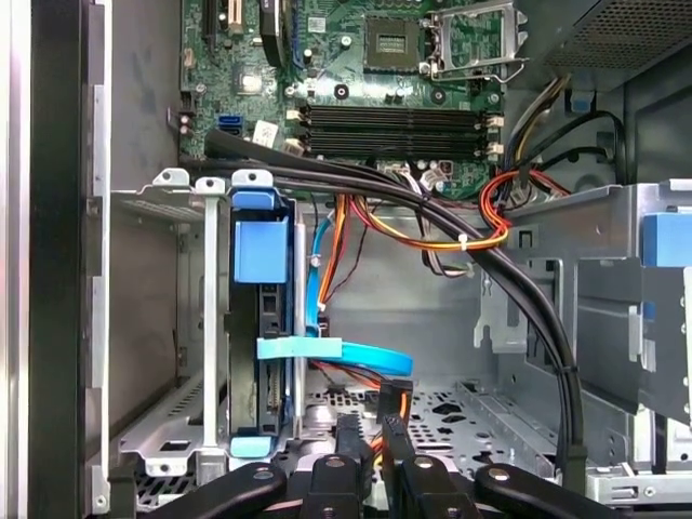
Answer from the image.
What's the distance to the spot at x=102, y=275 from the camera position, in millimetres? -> 169 mm
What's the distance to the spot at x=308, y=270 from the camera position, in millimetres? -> 264 mm
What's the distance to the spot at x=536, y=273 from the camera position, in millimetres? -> 275 mm
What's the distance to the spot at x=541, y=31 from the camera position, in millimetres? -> 287 mm
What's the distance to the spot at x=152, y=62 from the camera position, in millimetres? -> 270 mm
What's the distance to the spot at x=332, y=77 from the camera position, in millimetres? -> 324 mm
